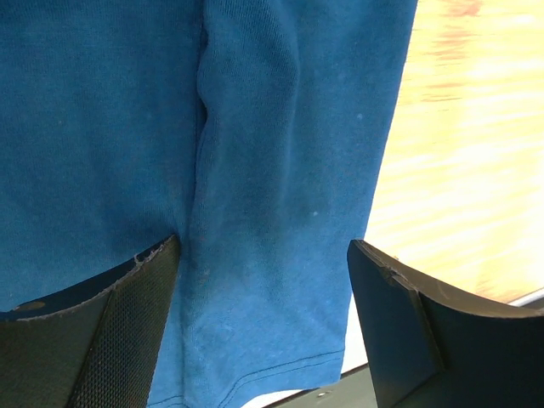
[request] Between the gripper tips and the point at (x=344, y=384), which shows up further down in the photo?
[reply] In the photo, the point at (x=344, y=384) appears further down.
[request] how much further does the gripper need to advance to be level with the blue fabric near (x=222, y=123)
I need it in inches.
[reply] 1.0 in ahead.
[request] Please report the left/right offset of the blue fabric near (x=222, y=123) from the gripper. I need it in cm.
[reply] 1.6 cm to the left, more or less.
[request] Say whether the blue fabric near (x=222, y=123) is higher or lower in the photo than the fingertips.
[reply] The blue fabric near (x=222, y=123) is higher in the photo.
